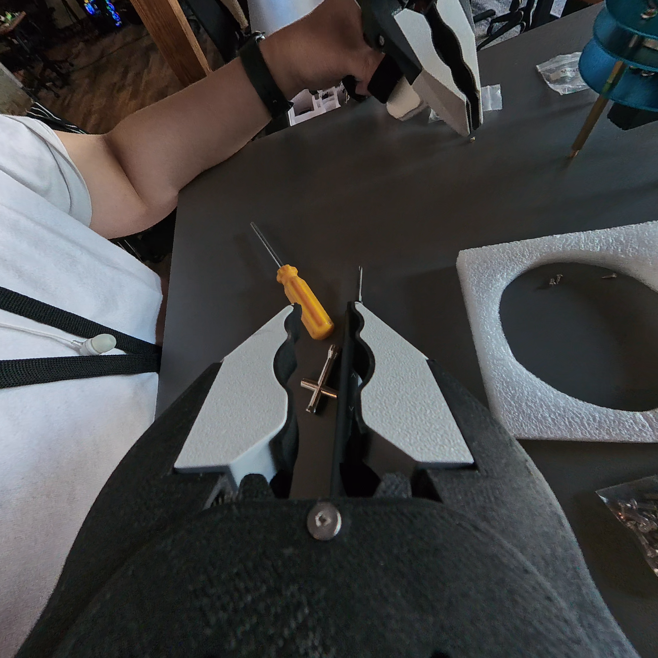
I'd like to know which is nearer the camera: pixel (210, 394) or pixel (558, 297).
pixel (210, 394)
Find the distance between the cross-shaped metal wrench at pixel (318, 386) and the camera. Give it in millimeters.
174
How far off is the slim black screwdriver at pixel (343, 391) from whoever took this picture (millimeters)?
164
